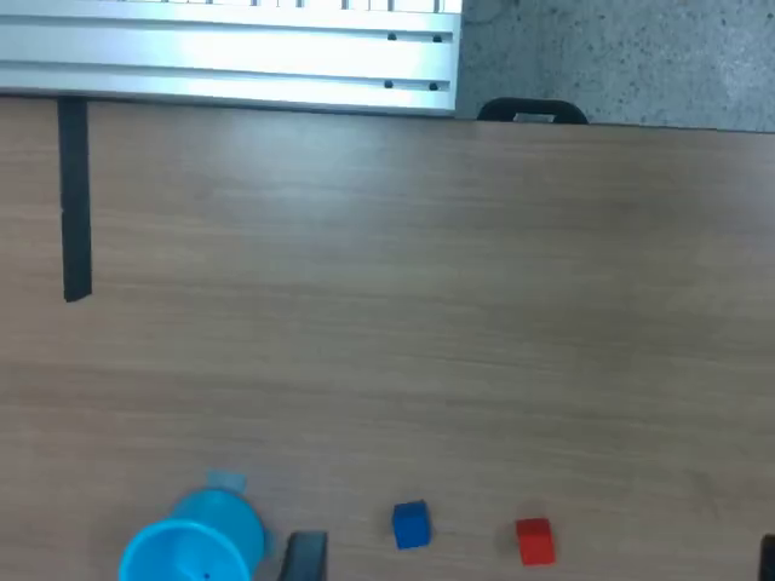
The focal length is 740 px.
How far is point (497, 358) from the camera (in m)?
0.573
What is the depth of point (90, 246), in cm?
58.6
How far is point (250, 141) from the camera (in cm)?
56.0
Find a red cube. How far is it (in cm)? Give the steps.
Location: (534, 531)
Opposite edges: (519, 544), (552, 540)
Apparent size = √((552 - 519)² + (544 - 540)²) = 33 px
Real size ≈ 2.6 cm
Distance = focal length · real size / apparent size = 740 · 2.6 / 33 = 58.3 cm
